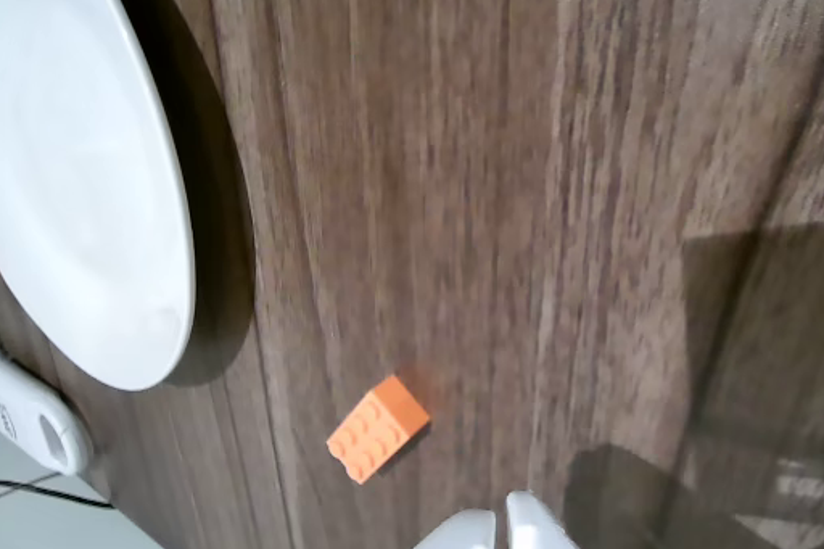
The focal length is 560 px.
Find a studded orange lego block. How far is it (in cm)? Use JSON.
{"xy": [387, 417], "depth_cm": 14.3}
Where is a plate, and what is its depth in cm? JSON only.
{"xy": [71, 173], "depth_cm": 20.0}
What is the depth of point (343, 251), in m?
0.143
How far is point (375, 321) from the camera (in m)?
0.145
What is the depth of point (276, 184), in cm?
15.0
